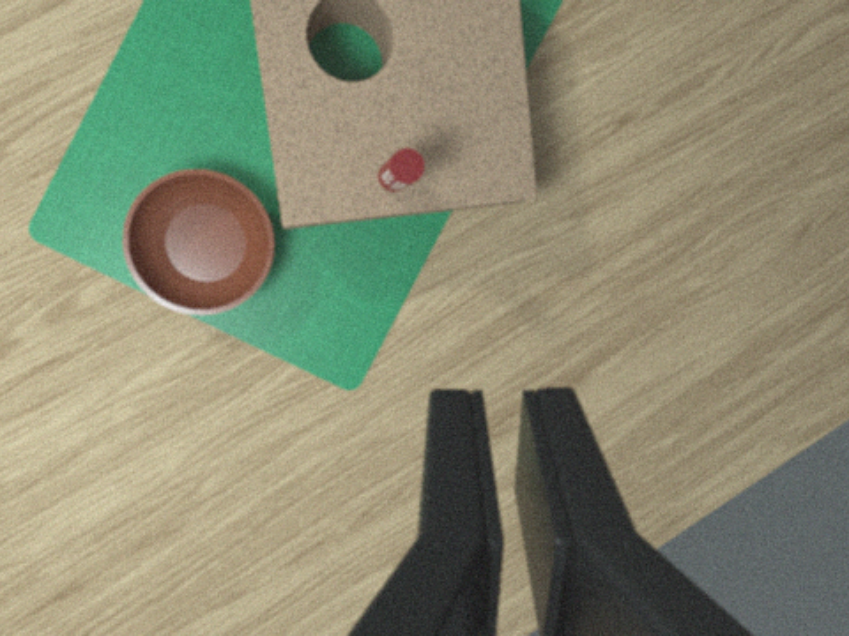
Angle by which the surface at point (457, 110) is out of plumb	90 deg
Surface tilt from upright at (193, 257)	90 deg
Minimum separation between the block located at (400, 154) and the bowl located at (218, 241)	0.8 centimetres
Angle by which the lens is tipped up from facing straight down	12 deg
